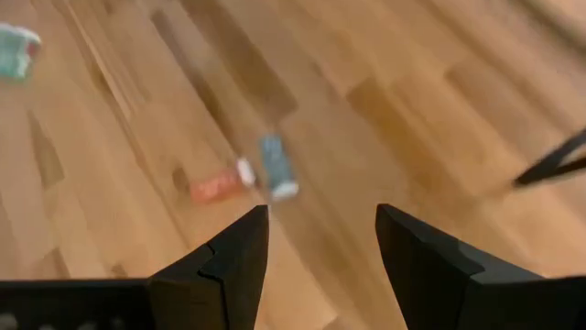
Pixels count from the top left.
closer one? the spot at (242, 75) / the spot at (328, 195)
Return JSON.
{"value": "spot at (328, 195)"}
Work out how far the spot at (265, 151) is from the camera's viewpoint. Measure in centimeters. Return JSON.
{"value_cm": 30.4}
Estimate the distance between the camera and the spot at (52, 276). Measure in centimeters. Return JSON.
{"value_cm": 31.6}
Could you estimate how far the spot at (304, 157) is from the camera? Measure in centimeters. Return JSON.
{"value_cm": 30.8}
